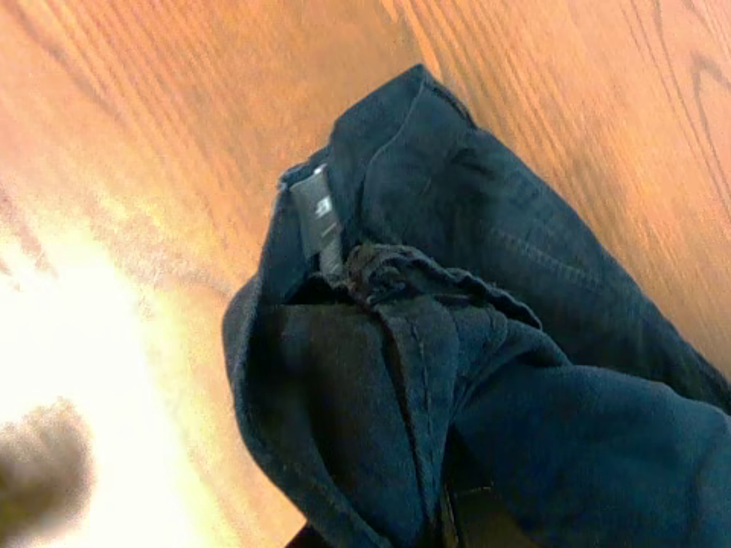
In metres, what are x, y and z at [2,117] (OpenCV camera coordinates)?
(-0.182, -0.079, 0.266)

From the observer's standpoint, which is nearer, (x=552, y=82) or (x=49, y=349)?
(x=49, y=349)

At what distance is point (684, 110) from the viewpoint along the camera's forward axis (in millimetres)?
411

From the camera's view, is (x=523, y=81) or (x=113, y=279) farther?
(x=523, y=81)

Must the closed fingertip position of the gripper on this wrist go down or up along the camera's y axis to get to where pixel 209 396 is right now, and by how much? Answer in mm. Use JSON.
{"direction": "down", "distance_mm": 35}

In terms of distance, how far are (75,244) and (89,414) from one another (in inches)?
3.51

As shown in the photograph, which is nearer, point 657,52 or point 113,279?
point 113,279

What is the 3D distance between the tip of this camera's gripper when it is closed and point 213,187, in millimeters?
235

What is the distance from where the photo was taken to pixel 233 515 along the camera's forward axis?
0.938 feet

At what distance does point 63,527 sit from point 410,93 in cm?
31.5

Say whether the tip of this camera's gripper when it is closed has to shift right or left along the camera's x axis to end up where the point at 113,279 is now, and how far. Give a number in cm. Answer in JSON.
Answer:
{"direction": "left", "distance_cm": 14.1}

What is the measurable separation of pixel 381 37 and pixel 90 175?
19.7 centimetres

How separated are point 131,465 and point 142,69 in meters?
0.216

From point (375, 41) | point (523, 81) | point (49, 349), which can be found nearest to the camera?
point (49, 349)

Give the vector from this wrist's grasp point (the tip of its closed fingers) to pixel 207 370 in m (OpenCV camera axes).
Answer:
(-0.096, 0.020, 0.192)

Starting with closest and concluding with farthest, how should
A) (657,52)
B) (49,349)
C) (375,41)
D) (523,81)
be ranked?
(49,349)
(375,41)
(523,81)
(657,52)

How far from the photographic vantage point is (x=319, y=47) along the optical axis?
0.317 meters

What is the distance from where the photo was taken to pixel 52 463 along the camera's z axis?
0.263m

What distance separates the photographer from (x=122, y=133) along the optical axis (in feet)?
0.923

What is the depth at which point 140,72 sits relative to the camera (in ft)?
0.937

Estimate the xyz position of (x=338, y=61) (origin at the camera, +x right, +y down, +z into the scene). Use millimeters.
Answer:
(-16, -137, 321)

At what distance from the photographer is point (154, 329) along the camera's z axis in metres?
0.280

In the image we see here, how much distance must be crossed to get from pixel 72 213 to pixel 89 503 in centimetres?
15.0

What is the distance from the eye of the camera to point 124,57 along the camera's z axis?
284 millimetres

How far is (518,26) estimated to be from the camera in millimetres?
364

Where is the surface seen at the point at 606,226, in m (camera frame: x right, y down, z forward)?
(0.193, -0.038, 0.378)
